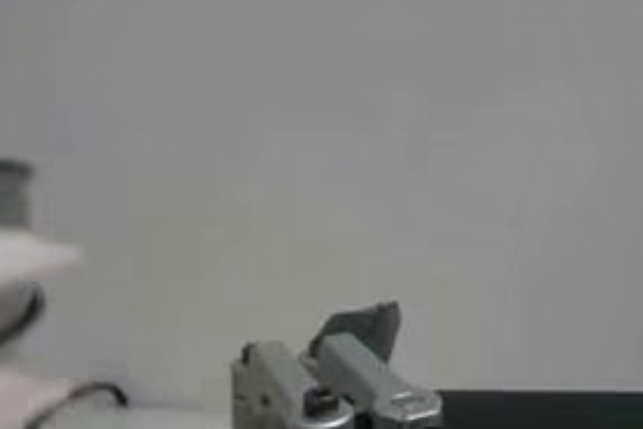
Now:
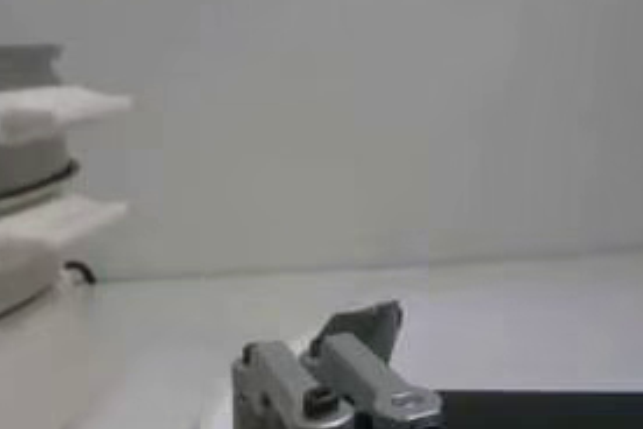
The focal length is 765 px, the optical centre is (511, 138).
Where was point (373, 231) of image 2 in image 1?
[437, 381]
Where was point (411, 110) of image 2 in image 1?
[490, 240]
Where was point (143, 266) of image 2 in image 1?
[178, 394]
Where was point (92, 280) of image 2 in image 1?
[124, 403]
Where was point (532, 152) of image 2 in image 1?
[636, 302]
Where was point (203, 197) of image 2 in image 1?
[249, 321]
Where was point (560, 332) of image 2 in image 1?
out of view
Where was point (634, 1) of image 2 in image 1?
out of view
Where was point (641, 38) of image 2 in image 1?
out of view
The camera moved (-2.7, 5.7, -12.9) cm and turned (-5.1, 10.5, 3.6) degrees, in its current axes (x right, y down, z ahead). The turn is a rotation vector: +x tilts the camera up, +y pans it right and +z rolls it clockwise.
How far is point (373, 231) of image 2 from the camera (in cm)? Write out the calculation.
Match in image 1: (437, 381)
Lens distortion: small
Corrected for the turn = (437, 381) rotated by (5.1, -10.5, -3.6) degrees = (309, 323)
Disparity in y = 323 - 231 = 92 px
Pixels from centre = 323 - 138 = 185 px
Depth = (focal length * move down - pixels from centre * move ahead) / disparity = (765 * 5.7 - 185 * (-12.9)) / 92 = (4360.5 - (-2386.5)) / 92 = 6747 / 92 = 73.3 cm
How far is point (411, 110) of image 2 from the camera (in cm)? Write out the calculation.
Match in image 1: (490, 240)
Lens distortion: small
Corrected for the turn = (490, 240) rotated by (5.1, -10.5, -3.6) degrees = (353, 178)
Disparity in y = 178 - 110 = 68 px
Pixels from centre = 178 - 138 = 40 px
Depth = (focal length * move down - pixels from centre * move ahead) / disparity = (765 * 5.7 - 40 * (-12.9)) / 68 = (4360.5 - (-516)) / 68 = 4876.5 / 68 = 71.7 cm
